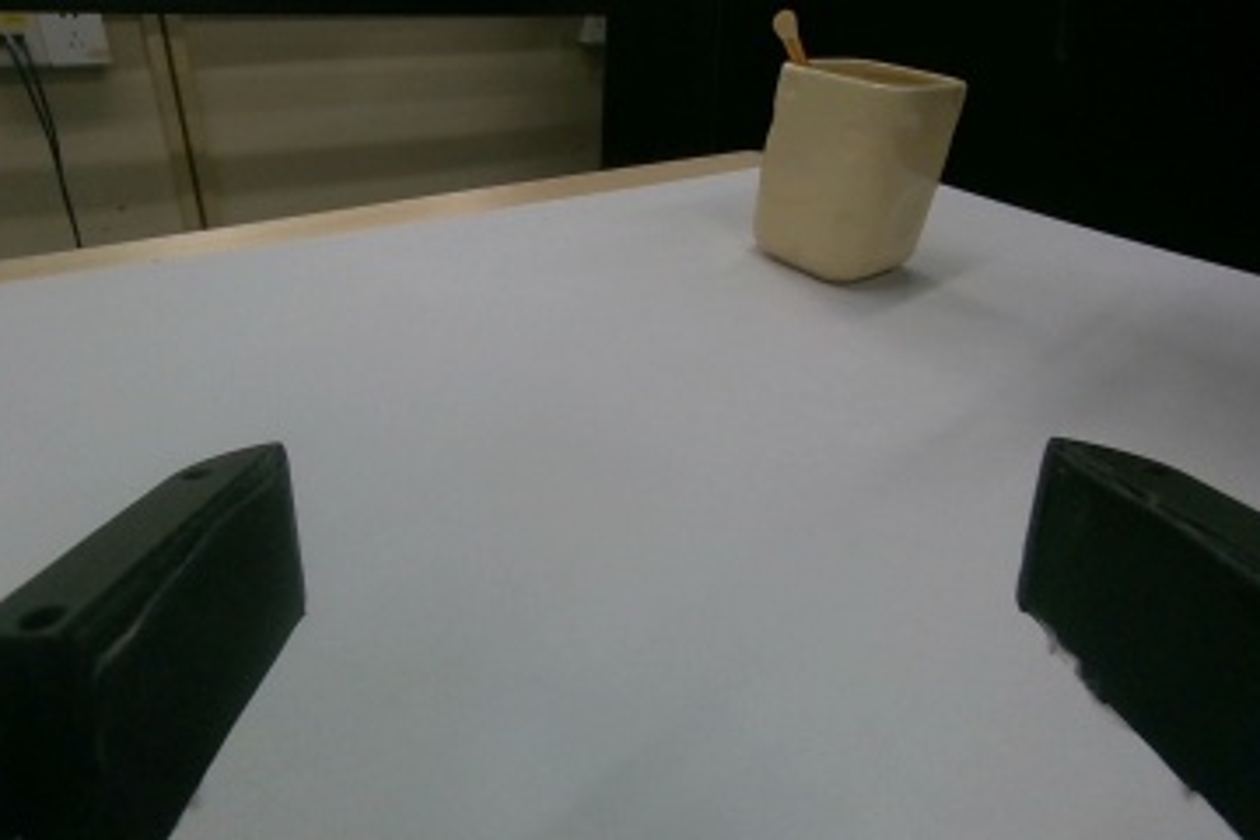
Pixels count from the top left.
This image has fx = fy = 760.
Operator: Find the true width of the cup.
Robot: I'd estimate 9.5 centimeters.
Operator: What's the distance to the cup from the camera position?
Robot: I'd estimate 40.4 centimeters.
